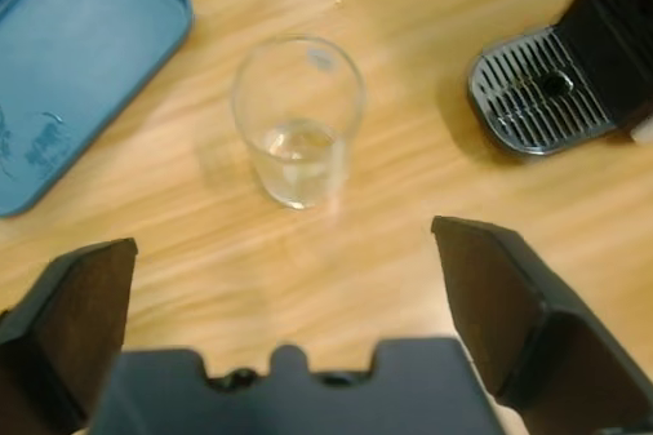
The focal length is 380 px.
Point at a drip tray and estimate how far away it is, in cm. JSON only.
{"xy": [538, 106], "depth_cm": 25.0}
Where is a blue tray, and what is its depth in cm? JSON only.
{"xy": [60, 48], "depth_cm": 31.9}
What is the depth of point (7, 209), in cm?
29.8
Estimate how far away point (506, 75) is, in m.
0.255
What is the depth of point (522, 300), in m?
0.078
